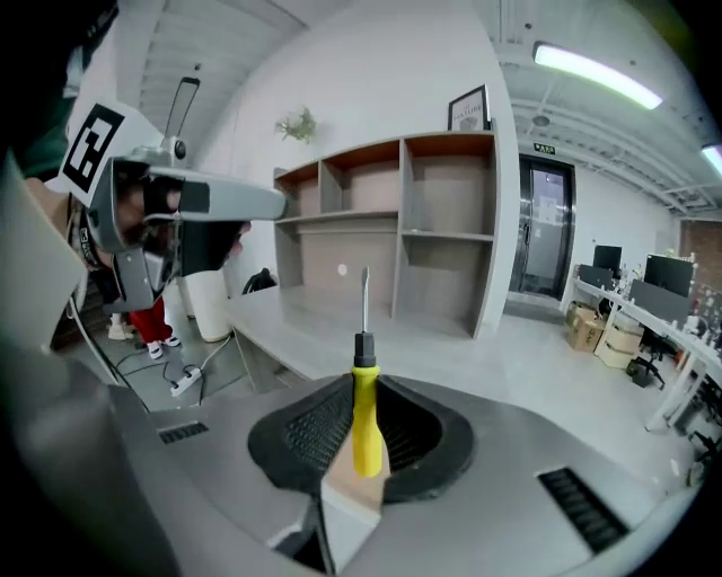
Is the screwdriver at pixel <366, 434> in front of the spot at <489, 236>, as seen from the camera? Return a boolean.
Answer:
True
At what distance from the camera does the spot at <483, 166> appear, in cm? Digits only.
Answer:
43.5
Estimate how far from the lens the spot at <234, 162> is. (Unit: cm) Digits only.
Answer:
124.5
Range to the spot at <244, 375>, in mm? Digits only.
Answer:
849
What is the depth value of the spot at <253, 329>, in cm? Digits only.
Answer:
49.7
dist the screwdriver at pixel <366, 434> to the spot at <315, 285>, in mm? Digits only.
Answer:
920
